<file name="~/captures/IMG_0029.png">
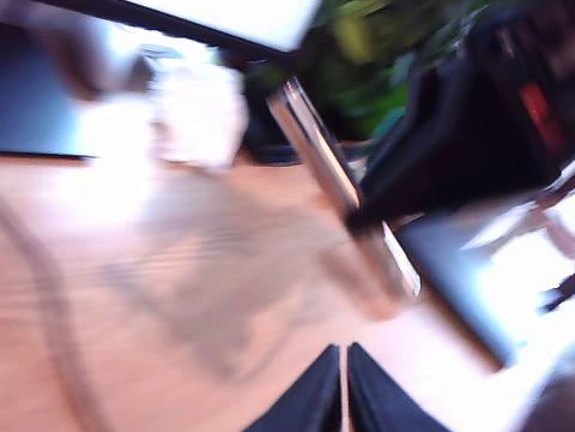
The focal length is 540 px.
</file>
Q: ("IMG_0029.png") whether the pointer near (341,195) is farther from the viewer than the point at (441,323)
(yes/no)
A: no
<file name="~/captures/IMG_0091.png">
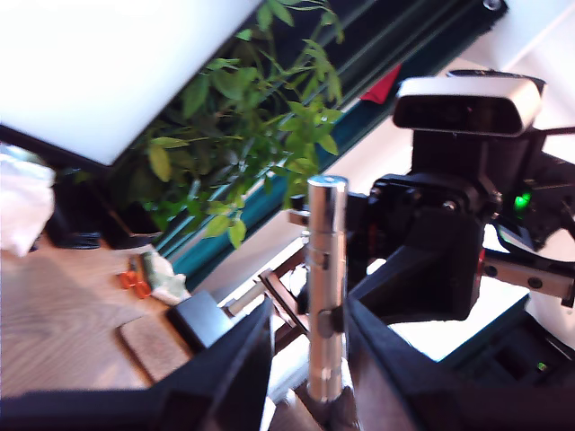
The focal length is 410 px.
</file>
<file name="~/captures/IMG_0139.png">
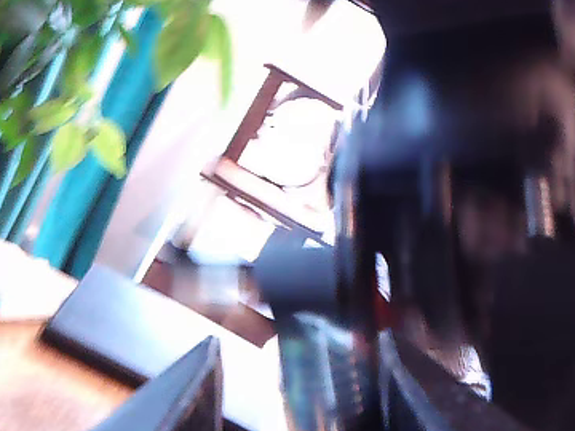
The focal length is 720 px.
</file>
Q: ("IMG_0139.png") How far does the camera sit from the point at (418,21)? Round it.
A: 0.16 m
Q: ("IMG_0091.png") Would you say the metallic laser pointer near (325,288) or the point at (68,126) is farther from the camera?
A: the point at (68,126)
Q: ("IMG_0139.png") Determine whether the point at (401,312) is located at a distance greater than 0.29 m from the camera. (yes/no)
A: no
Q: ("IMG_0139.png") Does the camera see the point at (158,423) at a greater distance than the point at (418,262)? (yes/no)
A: no
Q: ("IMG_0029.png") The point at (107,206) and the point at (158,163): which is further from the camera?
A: the point at (158,163)
